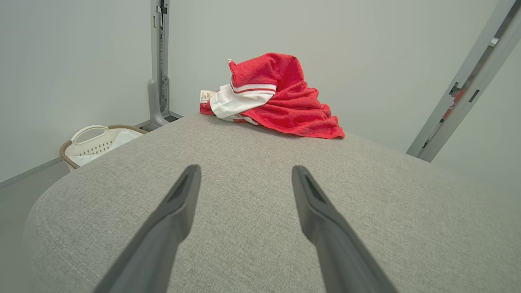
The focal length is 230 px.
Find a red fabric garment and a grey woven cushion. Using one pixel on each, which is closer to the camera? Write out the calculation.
Red fabric garment: at (294, 114), depth ≈ 40.2 cm
Grey woven cushion: at (451, 248), depth ≈ 24.6 cm
Depths: 24.6 < 40.2
Closer: grey woven cushion
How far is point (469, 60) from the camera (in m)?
0.554
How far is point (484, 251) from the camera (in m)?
0.247
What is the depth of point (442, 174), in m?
0.394
